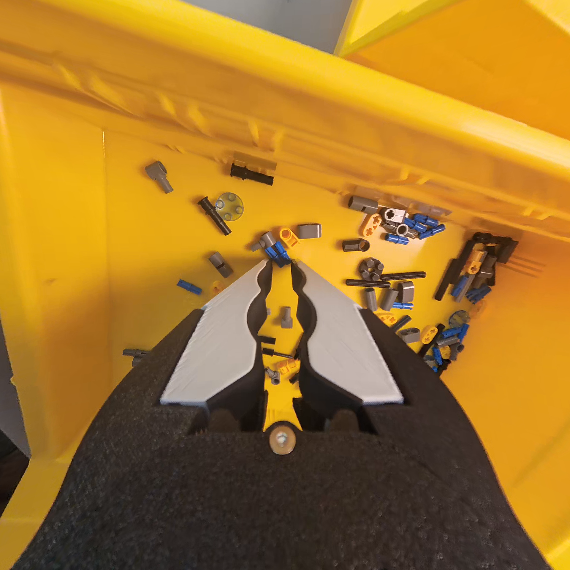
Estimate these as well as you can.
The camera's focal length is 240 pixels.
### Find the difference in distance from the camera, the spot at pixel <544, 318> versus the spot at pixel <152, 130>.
approximately 46 millimetres

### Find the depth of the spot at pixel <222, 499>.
approximately 43 millimetres

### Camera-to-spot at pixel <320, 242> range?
approximately 153 millimetres

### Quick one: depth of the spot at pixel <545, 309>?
approximately 143 millimetres

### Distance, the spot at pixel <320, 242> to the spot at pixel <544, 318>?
approximately 141 millimetres

